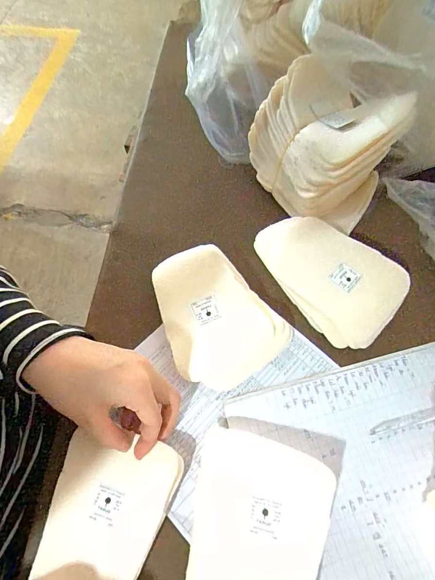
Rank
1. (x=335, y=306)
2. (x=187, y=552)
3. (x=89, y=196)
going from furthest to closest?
(x=89, y=196) → (x=335, y=306) → (x=187, y=552)

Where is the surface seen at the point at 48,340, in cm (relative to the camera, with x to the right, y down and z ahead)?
(-13.0, 3.9, 25.5)

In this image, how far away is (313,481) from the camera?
262 mm

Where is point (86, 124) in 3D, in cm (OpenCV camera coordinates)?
(-57.4, -72.5, 144.9)

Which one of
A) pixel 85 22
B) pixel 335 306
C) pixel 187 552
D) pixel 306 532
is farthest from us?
pixel 85 22

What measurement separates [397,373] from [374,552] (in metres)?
0.152

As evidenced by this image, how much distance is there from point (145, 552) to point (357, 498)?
182 mm

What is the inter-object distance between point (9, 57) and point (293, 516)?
82.69 inches

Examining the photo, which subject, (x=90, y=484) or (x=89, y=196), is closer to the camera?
(x=90, y=484)

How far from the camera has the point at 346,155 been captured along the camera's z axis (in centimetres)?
32.1

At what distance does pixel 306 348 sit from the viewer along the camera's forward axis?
346mm

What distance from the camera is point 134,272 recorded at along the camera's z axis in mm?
403

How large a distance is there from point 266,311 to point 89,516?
240mm

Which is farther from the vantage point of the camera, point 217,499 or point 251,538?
point 217,499

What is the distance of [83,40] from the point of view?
1.508 m

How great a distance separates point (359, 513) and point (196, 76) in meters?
0.448

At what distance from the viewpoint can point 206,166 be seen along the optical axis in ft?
1.466

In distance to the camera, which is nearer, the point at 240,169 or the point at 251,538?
the point at 251,538

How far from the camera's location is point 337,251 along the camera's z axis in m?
0.360

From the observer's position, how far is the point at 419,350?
0.338 m

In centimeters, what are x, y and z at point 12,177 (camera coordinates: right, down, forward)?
(-83.2, -45.8, 134.6)

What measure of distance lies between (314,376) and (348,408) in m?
0.041

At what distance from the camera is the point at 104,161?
1.348m
